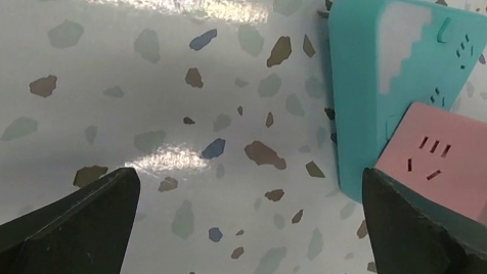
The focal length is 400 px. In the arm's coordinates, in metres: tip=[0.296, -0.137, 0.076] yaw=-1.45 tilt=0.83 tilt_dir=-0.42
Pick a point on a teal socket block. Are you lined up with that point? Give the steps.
Teal socket block: at (401, 50)
Spot straight below the gripper: (188, 140)
Gap right in the image ≈ 0.100 m
Gap up in the image ≈ 0.047 m
Image right, in the arm's axes = (cos(yaw), sin(yaw)) = (cos(-1.45), sin(-1.45)) = (0.121, -0.993)
Image up, in the arm's axes = (-sin(yaw), cos(yaw)) = (0.993, 0.121)
Move = gap right · image right + gap up · image up = 0.100 · (0.121, -0.993) + 0.047 · (0.993, 0.121) = (0.059, -0.094) m
New position = tip + move = (0.296, -0.137) + (0.059, -0.094) = (0.355, -0.231) m
Distance to move = √(0.059² + (-0.094)²) = 0.111 m
Lined up (within 0.02 m)? 0.111 ≥ 0.02, so no
